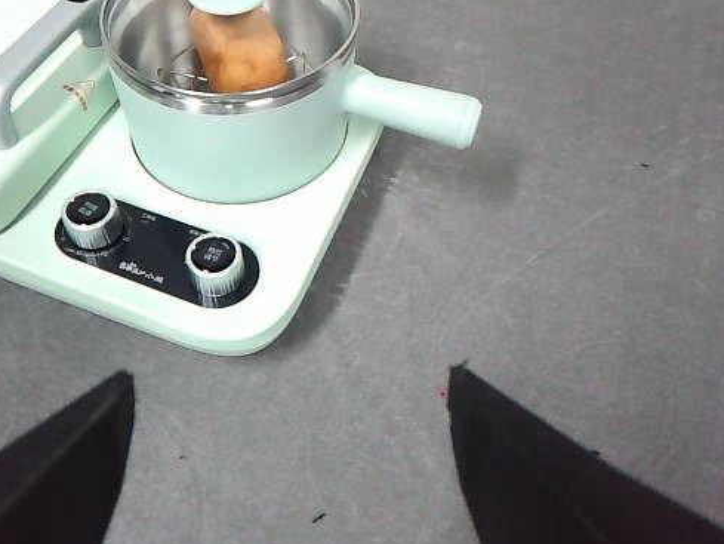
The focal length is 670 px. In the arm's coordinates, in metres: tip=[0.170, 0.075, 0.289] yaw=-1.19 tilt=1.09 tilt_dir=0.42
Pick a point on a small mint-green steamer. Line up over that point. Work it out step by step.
Small mint-green steamer: pixel (242, 147)
Going straight down, the gripper lands: below the picture
Offset right in the picture ≈ -0.039 m
Offset up in the picture ≈ 0.233 m
Picture right, in the arm's axes = (cos(yaw), sin(yaw)) = (cos(-1.19), sin(-1.19)) = (0.372, -0.928)
Picture up, in the arm's axes = (-sin(yaw), cos(yaw)) = (0.928, 0.372)
Move = offset right × picture right + offset up × picture up = -0.039 × (0.372, -0.928) + 0.233 × (0.928, 0.372) = (0.202, 0.123) m
Goal = tip + move = (0.170, 0.075) + (0.202, 0.123) = (0.372, 0.198) m
Length of the move = √(0.202² + 0.123²) = 0.237 m
Lined up before the move (within 0.02 m)? 0.237 ≥ 0.02, so no
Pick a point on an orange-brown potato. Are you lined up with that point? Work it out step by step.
Orange-brown potato: pixel (242, 54)
Going straight down, the gripper lands: below the picture
Offset right in the picture ≈ -0.038 m
Offset up in the picture ≈ 0.284 m
Picture right, in the arm's axes = (cos(yaw), sin(yaw)) = (cos(-1.19), sin(-1.19)) = (0.372, -0.928)
Picture up, in the arm's axes = (-sin(yaw), cos(yaw)) = (0.928, 0.372)
Move = offset right × picture right + offset up × picture up = -0.038 × (0.372, -0.928) + 0.284 × (0.928, 0.372) = (0.249, 0.141) m
Goal = tip + move = (0.170, 0.075) + (0.249, 0.141) = (0.419, 0.216) m
Length of the move = √(0.249² + 0.141²) = 0.286 m
Lined up (within 0.02 m)? 0.286 ≥ 0.02, so no
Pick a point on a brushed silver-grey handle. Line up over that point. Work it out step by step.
Brushed silver-grey handle: pixel (74, 14)
Going straight down, the gripper lands: below the picture
Offset right in the picture ≈ -0.149 m
Offset up in the picture ≈ 0.332 m
Picture right, in the arm's axes = (cos(yaw), sin(yaw)) = (cos(-1.19), sin(-1.19)) = (0.372, -0.928)
Picture up, in the arm's axes = (-sin(yaw), cos(yaw)) = (0.928, 0.372)
Move = offset right × picture right + offset up × picture up = -0.149 × (0.372, -0.928) + 0.332 × (0.928, 0.372) = (0.253, 0.262) m
Goal = tip + move = (0.170, 0.075) + (0.253, 0.262) = (0.423, 0.337) m
Length of the move = √(0.253² + 0.262²) = 0.364 m
Lined up before the move (within 0.02 m)? 0.364 ≥ 0.02, so no
